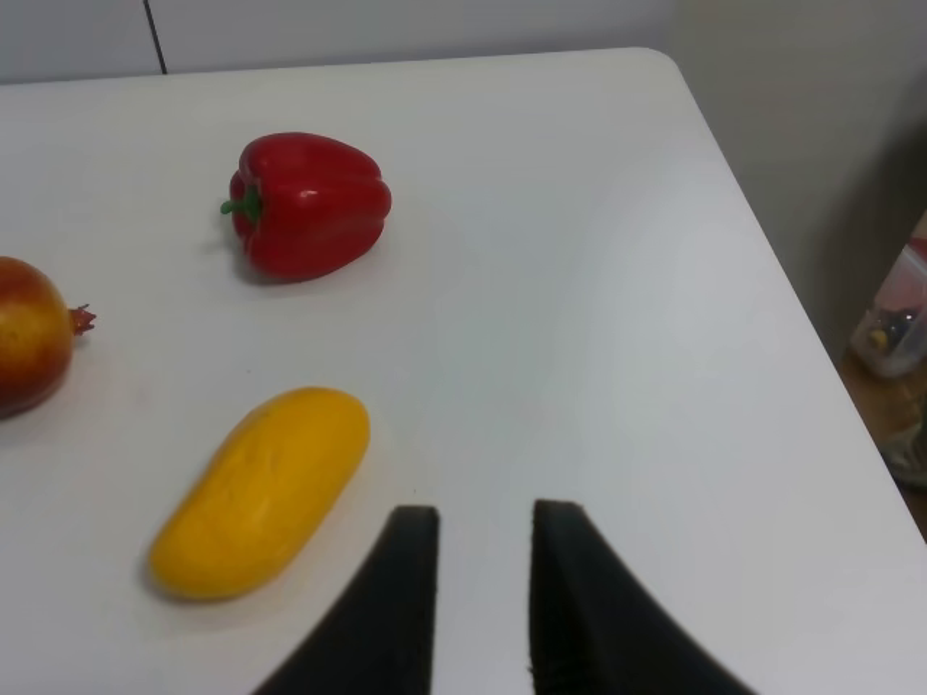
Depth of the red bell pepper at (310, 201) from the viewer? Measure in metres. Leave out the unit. 0.485
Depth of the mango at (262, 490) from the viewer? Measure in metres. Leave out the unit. 0.384
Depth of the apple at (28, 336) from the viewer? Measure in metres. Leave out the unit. 0.429
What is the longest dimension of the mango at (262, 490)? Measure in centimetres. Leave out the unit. 11.5
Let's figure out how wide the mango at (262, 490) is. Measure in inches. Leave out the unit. 2.2
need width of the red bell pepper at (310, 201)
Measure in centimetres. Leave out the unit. 9.1
